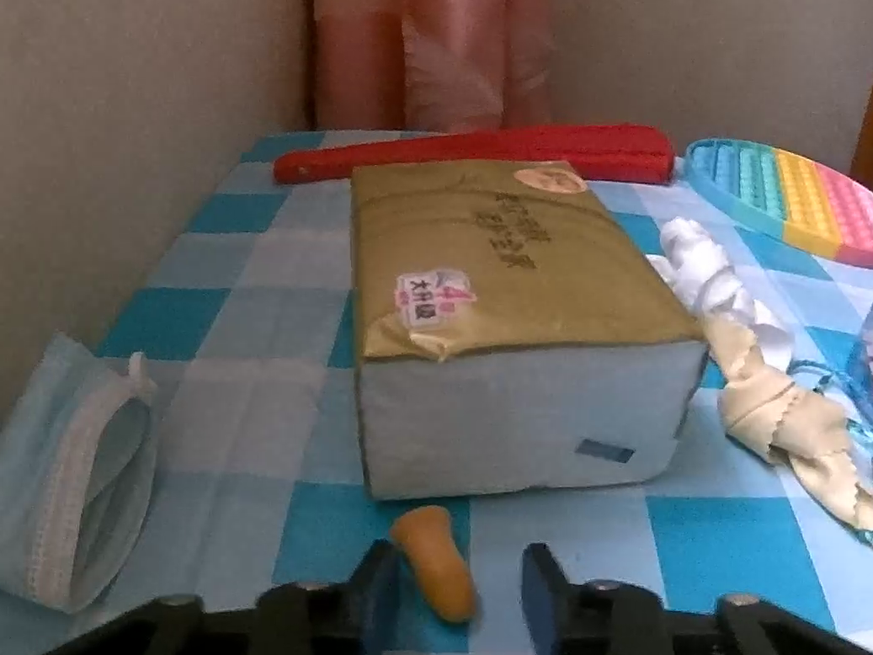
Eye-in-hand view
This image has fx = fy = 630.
**Question:** is the small orange earplug thinner than 0.032 m across
(A) Yes (B) No
**Answer:** (A) Yes

**Question:** Find the distance between the blue face mask and the camera.
(A) 0.037 m (B) 0.142 m (C) 0.058 m (D) 0.091 m
**Answer:** (B) 0.142 m

**Question:** What's the physical length of the small orange earplug?
(A) 0.061 m (B) 0.032 m
**Answer:** (B) 0.032 m

**Question:** How far does the camera sit from the small orange earplug?
(A) 0.159 m (B) 0.106 m
**Answer:** (A) 0.159 m

